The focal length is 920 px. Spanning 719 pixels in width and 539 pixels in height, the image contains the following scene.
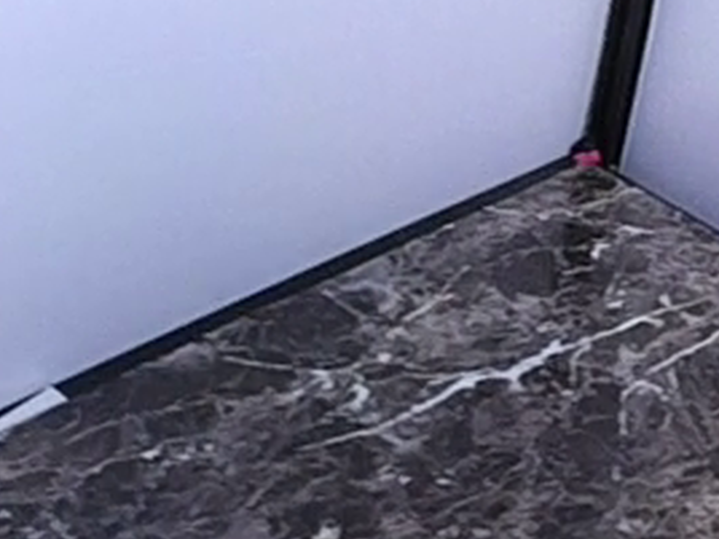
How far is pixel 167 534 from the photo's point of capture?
0.449 meters

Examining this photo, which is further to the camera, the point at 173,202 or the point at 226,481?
the point at 173,202

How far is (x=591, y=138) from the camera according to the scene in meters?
0.867

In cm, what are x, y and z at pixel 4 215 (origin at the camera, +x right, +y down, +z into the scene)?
(-19.3, -3.1, 47.6)

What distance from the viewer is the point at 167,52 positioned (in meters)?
0.504

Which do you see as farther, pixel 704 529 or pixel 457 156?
pixel 457 156

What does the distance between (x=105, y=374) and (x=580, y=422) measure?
295mm

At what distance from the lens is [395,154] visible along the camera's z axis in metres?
0.682

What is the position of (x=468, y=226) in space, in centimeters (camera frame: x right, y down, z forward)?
(8.3, -3.3, 70.7)

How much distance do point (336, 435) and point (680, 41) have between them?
0.510 metres

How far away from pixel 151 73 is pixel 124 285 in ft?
0.446

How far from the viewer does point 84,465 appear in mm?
482

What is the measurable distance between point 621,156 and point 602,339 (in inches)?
13.05

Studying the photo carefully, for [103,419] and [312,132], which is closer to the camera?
[103,419]

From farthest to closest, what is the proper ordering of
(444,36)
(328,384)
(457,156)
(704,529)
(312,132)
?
(457,156), (444,36), (312,132), (328,384), (704,529)

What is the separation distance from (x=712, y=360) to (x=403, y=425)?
0.227 meters

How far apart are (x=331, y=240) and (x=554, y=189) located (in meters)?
0.211

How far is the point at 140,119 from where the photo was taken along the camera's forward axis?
0.513m

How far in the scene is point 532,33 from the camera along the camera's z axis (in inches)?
28.84

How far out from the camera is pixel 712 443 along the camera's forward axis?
1.735 ft

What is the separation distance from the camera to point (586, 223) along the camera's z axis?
0.726m

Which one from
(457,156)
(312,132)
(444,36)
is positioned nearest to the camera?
(312,132)

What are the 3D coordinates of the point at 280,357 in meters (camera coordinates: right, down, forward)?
(-0.049, 0.055, 0.567)
